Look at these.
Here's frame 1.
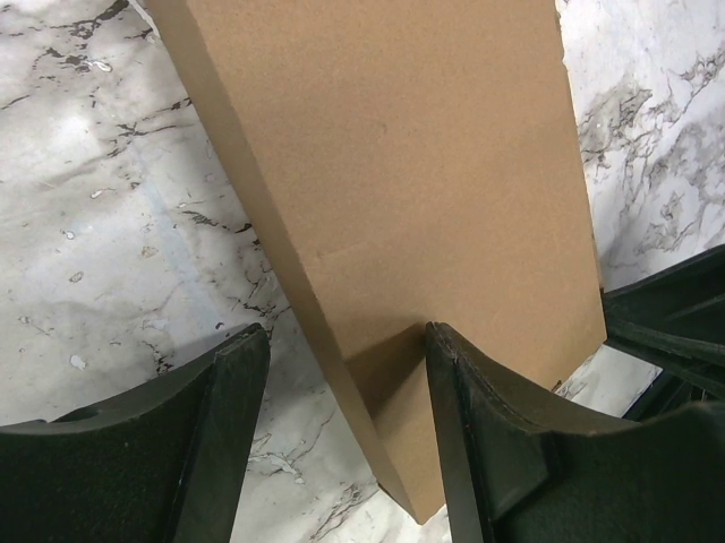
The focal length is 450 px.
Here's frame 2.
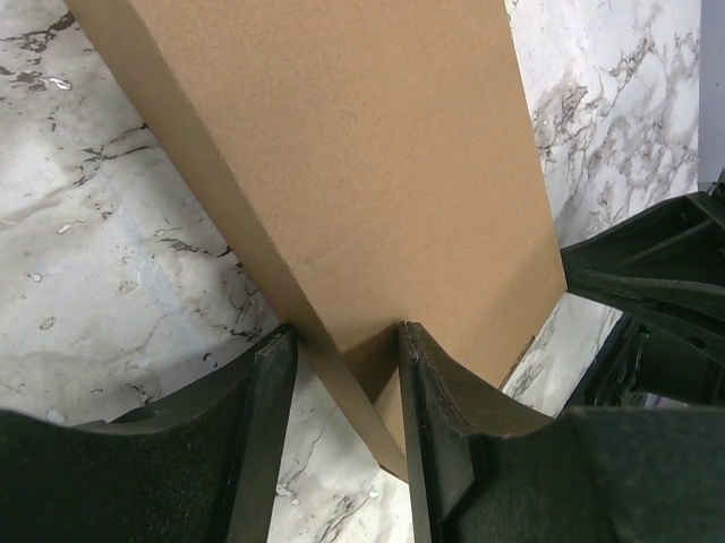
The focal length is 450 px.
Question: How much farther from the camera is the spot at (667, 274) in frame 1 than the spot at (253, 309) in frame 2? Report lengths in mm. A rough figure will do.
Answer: 76 millimetres

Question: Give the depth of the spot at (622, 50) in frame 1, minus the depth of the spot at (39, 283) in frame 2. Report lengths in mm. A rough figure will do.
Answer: 146 millimetres

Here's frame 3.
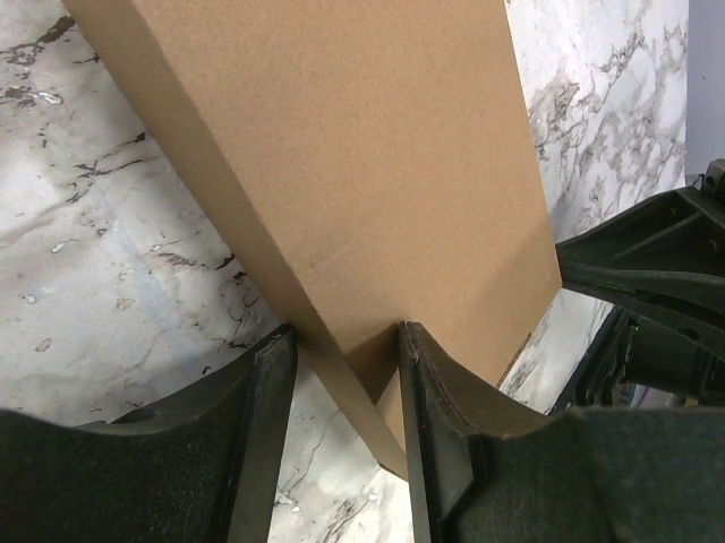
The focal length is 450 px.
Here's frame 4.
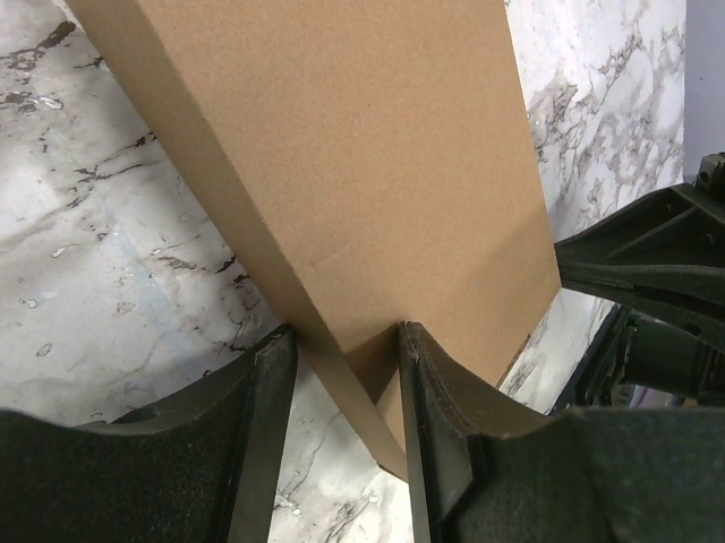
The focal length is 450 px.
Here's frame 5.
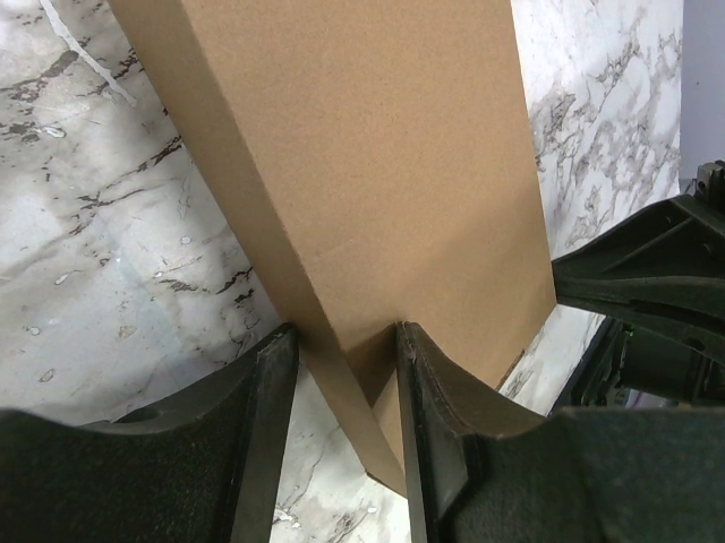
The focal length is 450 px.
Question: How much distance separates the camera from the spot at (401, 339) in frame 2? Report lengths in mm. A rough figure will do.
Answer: 127 millimetres

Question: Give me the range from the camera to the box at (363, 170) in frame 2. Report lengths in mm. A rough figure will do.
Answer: 125 millimetres

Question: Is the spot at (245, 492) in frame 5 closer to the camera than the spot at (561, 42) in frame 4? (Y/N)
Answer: Y

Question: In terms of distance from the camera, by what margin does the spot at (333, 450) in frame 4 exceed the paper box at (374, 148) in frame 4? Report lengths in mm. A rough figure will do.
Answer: 49 millimetres

